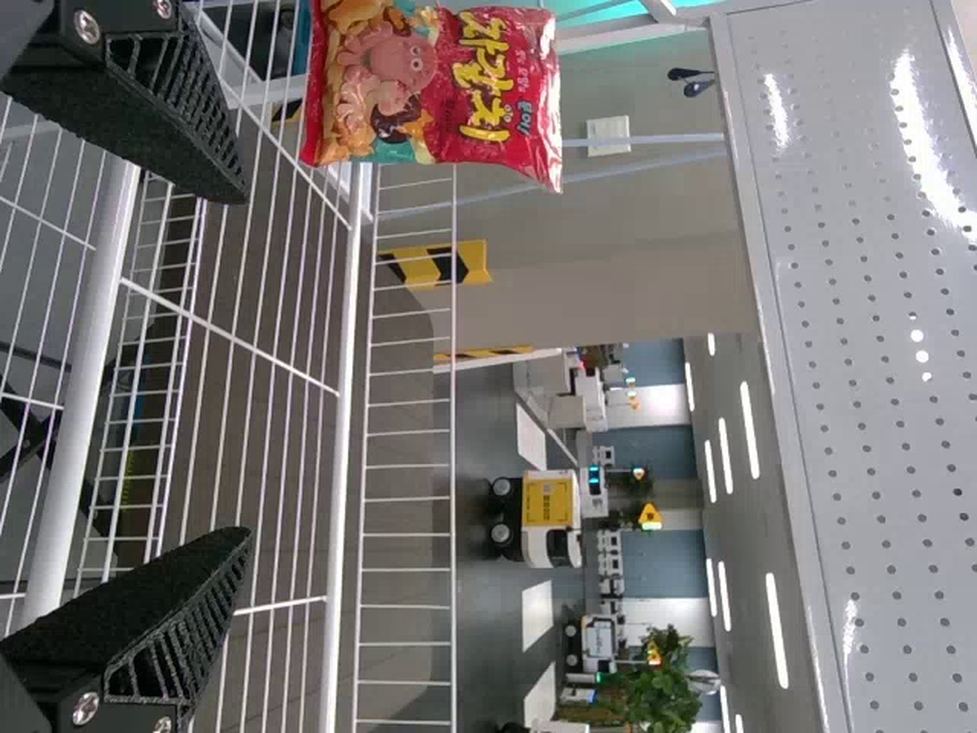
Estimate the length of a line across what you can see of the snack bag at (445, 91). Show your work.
True size ≈ 21.5 cm
Edges: (309, 79), (557, 101)
Apparent size = √((557 − 309)² + (101 − 79)²) = 249 px
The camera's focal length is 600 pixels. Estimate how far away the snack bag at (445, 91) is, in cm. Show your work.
Distance = focal length × true size ÷ apparent size = 600 × 21.5 ÷ 249 = 51.8 cm
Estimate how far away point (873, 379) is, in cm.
43.2
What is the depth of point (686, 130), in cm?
165.6
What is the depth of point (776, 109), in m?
0.51
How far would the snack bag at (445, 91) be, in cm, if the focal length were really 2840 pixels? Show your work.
Distance = focal length × true size ÷ apparent size = 2840 × 21.5 ÷ 249 = 245.2 cm
